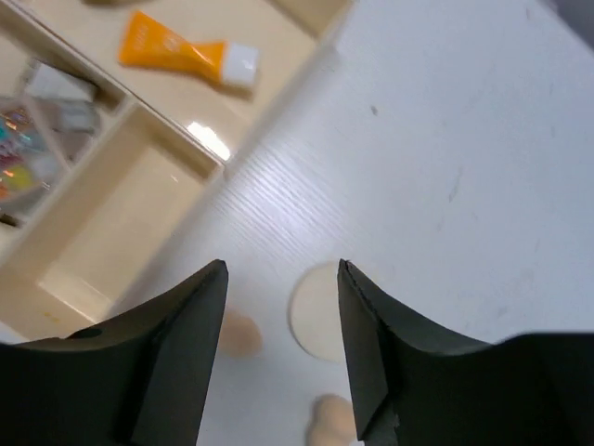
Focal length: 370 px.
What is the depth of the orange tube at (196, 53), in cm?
30.4
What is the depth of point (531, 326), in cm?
36.5
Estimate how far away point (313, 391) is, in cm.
32.5
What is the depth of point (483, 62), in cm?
36.8
